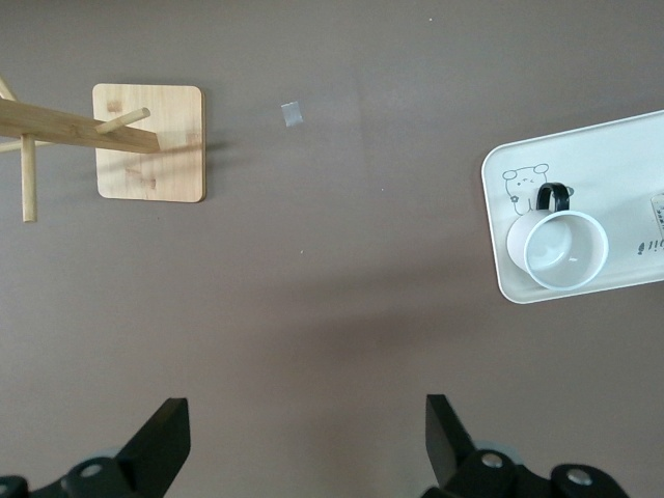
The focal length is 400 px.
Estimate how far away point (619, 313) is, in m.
0.559
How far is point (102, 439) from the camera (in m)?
0.674
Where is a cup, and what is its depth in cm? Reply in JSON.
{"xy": [558, 246], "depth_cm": 55.2}
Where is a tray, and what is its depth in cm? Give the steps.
Position in the image: (609, 163)
Edges: (569, 131), (596, 291)
Span in the image = √((596 - 569)² + (291 - 131)²) = 162 px
Real span ≈ 22.2 cm
Depth = focal length × real span / span in the image = 400 × 22.2 / 162 = 54.8 cm
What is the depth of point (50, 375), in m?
0.664
